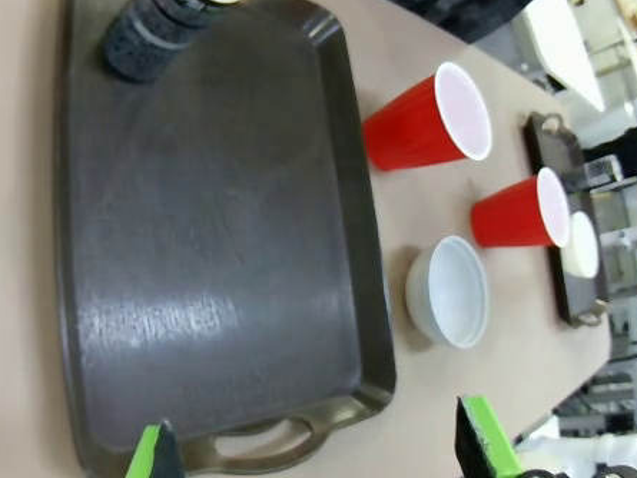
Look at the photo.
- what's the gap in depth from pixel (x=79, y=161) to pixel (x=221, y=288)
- 6.5 centimeters
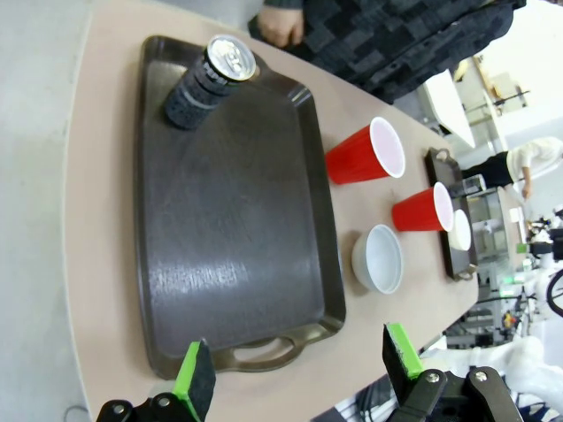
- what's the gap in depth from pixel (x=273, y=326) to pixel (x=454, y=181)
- 47.8 centimeters
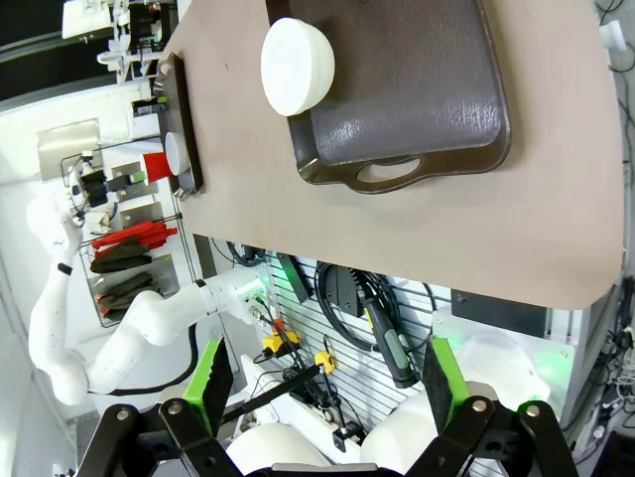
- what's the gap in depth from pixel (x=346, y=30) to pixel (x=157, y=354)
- 305.1 centimeters
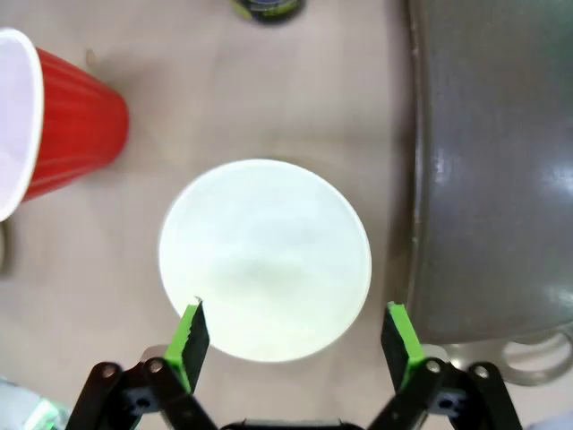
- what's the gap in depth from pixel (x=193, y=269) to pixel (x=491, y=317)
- 3.8 centimeters
